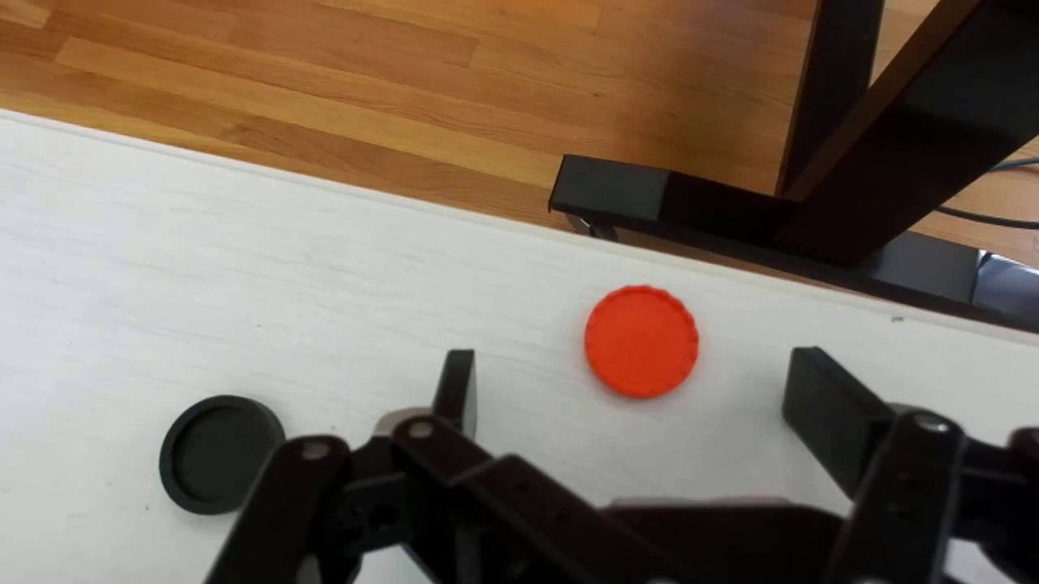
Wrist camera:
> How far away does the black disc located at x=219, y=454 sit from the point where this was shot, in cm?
Depth: 16 cm.
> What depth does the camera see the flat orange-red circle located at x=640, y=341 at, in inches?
Estimated at 7 in.
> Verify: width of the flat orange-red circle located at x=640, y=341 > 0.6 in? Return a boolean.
true
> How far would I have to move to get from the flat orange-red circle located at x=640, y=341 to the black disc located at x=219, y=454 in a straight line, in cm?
Best guess: 12 cm.
